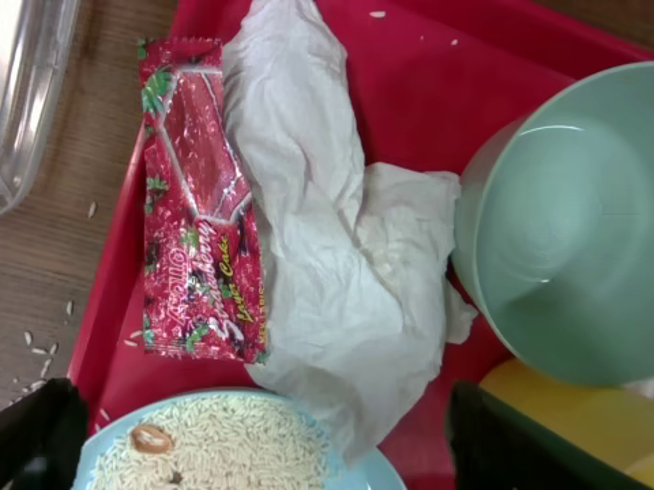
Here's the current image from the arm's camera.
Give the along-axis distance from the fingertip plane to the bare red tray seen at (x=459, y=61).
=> 13.8 centimeters
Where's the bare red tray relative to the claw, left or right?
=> right
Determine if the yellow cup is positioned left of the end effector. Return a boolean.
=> false
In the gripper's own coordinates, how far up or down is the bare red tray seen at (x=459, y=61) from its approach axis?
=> 6.0 centimeters up
